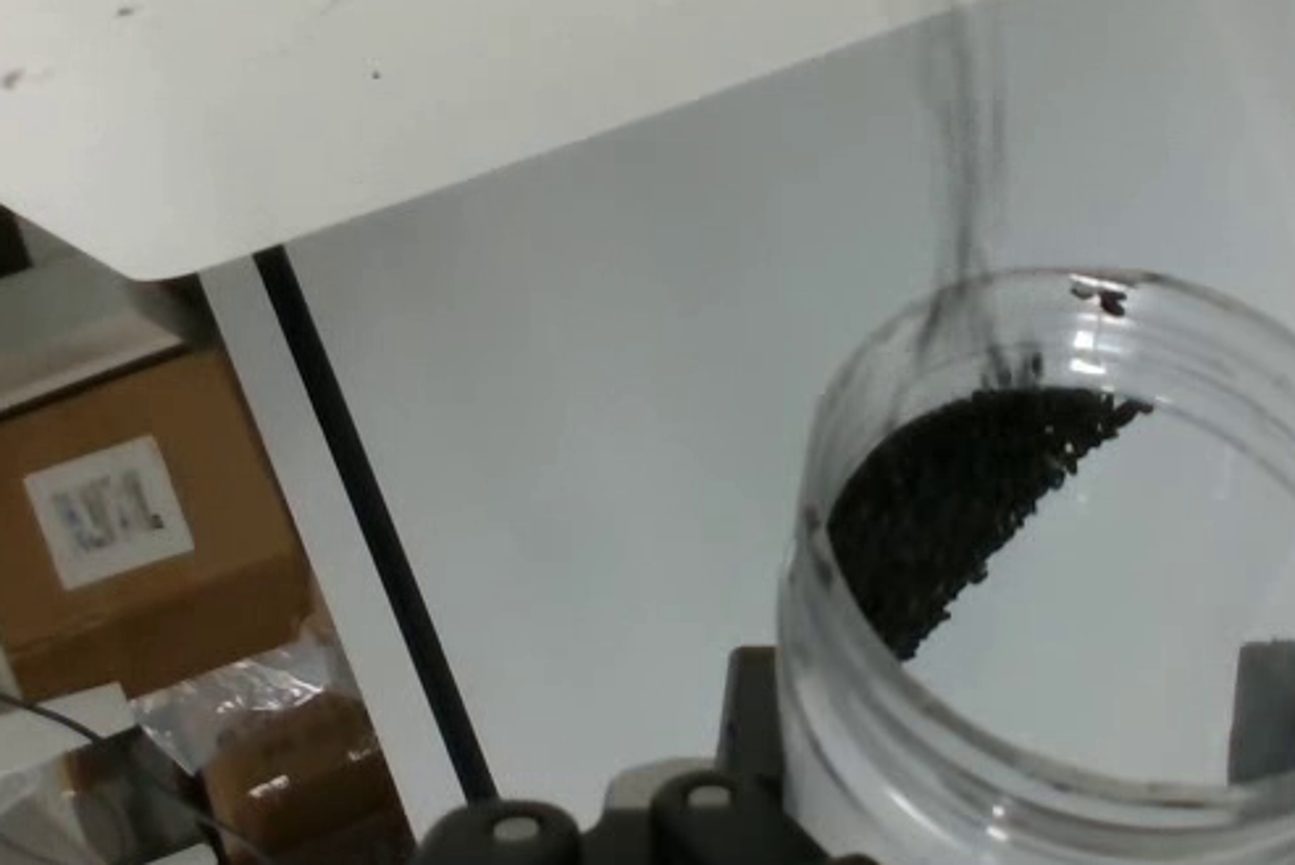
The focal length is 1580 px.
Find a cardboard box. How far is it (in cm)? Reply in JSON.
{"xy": [127, 532], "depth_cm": 122.6}
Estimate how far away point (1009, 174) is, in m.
1.104
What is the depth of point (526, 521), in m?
1.110
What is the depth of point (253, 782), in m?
1.722
